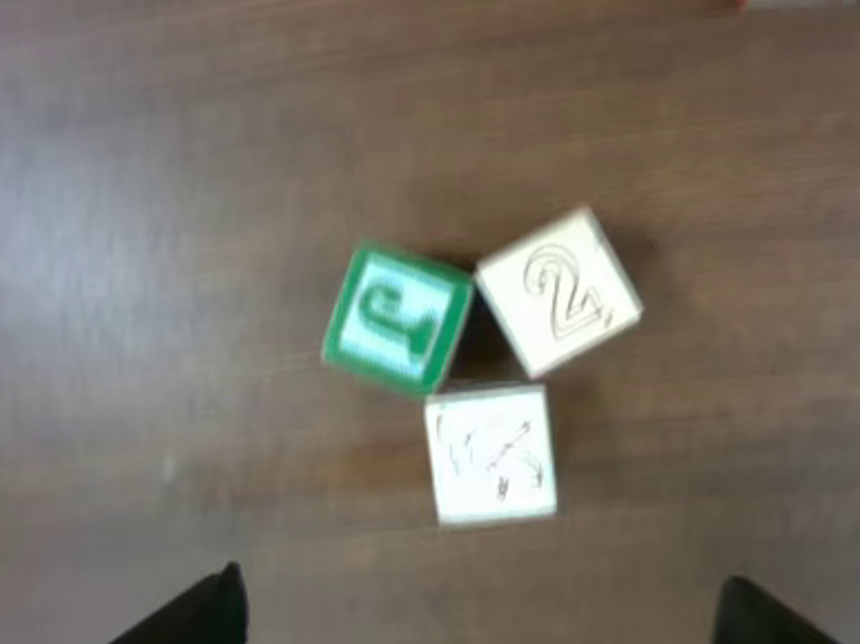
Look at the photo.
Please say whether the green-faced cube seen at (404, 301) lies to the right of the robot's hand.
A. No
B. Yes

A. No

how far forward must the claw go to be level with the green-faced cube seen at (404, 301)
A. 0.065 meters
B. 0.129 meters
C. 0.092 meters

C. 0.092 meters

